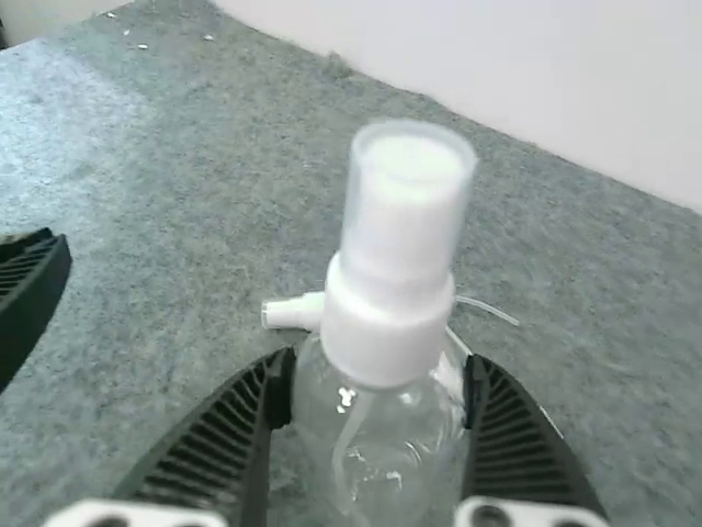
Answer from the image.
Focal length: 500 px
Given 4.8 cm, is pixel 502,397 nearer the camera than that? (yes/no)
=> no
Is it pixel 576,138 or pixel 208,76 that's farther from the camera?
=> pixel 208,76
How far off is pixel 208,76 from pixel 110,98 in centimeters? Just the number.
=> 8
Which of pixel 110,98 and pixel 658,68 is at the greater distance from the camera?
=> pixel 110,98
